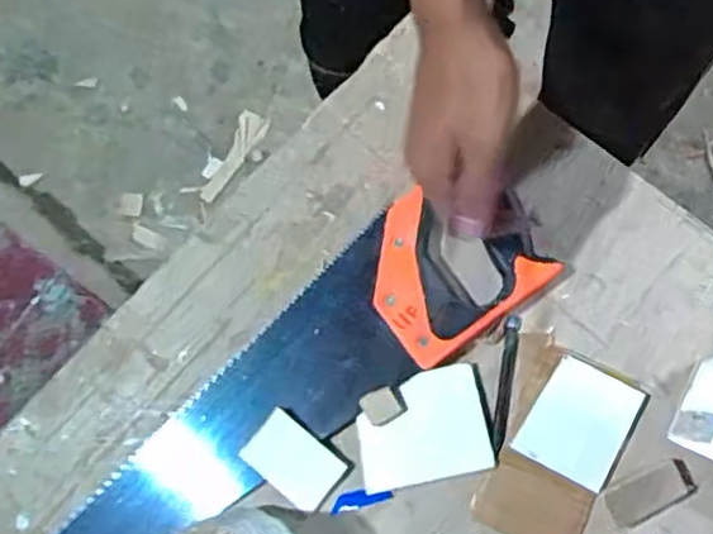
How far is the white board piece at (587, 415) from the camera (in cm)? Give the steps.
Edge pixels: (606, 371), (553, 472)
Physical span ~ 7.7 cm
Apparent span = sqrt((606 - 553)**2 + (472 - 371)**2) = 114 px
Focal length ~ 740 px
Distance = focal length * physical span / apparent span = 740 * 7.7 / 114 = 50.0 cm
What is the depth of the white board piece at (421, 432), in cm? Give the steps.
Edge pixels: (358, 441), (489, 413)
Physical span ~ 9.3 cm
Apparent span = sqrt((489 - 358)**2 + (441 - 413)**2) = 134 px
Distance = focal length * physical span / apparent span = 740 * 9.3 / 134 = 51.4 cm
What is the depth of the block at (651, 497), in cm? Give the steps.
Edge pixels: (610, 514), (690, 470)
Physical span ~ 6.0 cm
Apparent span = sqrt((690 - 610)**2 + (514 - 470)**2) = 91 px
Distance = focal length * physical span / apparent span = 740 * 6.0 / 91 = 48.8 cm
